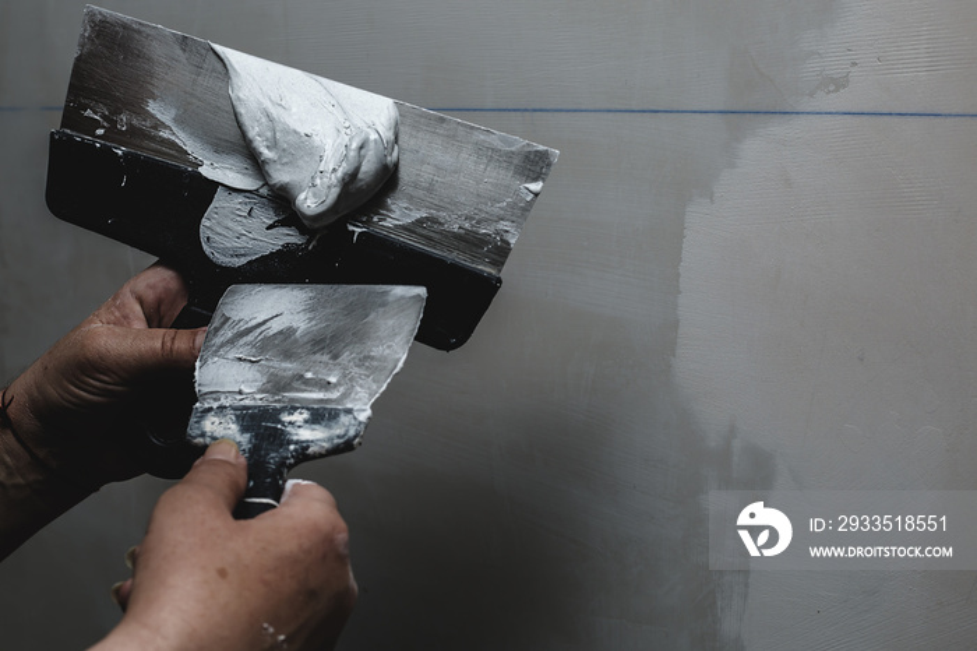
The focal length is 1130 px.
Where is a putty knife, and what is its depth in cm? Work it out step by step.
Pixel: (299, 372)
Endpoints: (198, 444), (422, 288)
Size in pixels = √((422 − 198)² + (444 − 288)²) = 273 px
Real size ≈ 11.9 cm
Distance = focal length × real size ÷ size in pixels = 1130 × 11.9 ÷ 273 = 49.3 cm
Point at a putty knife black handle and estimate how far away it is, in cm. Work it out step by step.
Pixel: (275, 442)
Endpoints: (190, 439), (362, 435)
Size in pixels = √((362 − 190)² + (439 − 435)²) = 172 px
Real size ≈ 7.2 cm
Distance = focal length × real size ÷ size in pixels = 1130 × 7.2 ÷ 172 = 47.3 cm
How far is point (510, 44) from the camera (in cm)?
63.8
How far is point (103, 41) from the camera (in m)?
0.532
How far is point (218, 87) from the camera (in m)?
0.528
